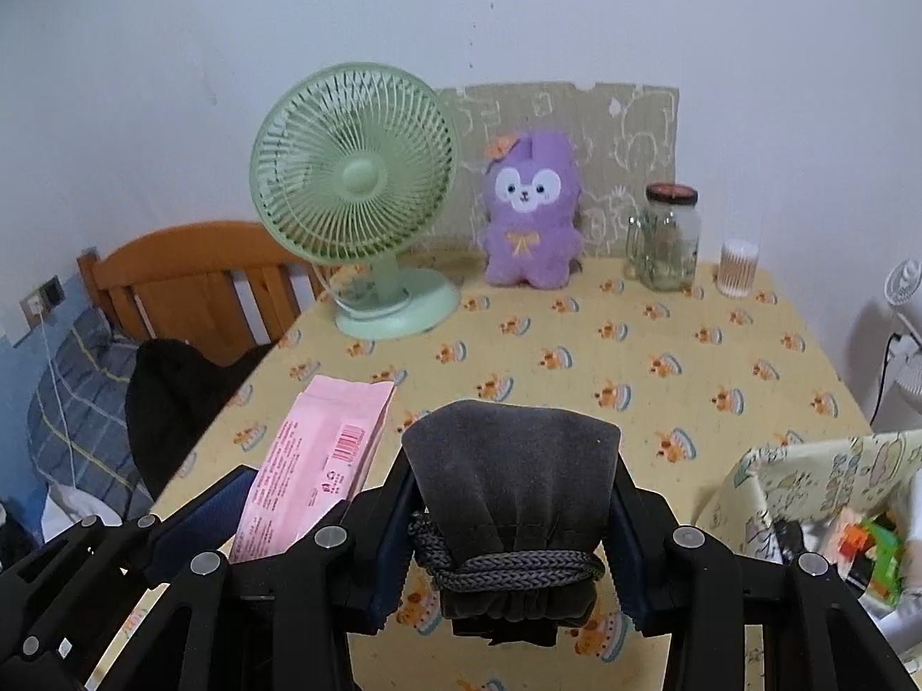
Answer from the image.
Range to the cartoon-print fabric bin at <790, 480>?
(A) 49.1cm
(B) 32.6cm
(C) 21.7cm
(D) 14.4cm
(C) 21.7cm
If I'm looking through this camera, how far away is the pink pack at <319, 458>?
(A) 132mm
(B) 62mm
(A) 132mm
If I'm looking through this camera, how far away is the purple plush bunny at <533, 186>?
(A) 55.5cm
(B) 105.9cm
(A) 55.5cm
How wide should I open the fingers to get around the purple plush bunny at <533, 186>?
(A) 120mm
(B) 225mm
(A) 120mm
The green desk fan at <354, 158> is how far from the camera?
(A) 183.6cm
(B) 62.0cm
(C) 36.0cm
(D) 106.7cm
(C) 36.0cm
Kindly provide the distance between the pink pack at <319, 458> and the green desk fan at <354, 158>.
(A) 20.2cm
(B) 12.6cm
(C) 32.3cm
(C) 32.3cm
